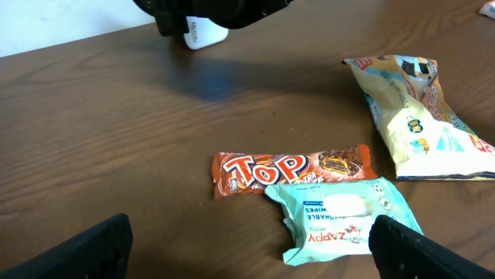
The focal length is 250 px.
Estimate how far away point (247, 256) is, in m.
0.218
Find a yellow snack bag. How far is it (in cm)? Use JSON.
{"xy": [438, 151], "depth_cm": 24.3}
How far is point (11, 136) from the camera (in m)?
0.301
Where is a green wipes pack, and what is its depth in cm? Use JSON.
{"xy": [332, 210], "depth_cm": 21.0}
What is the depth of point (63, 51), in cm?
43.4
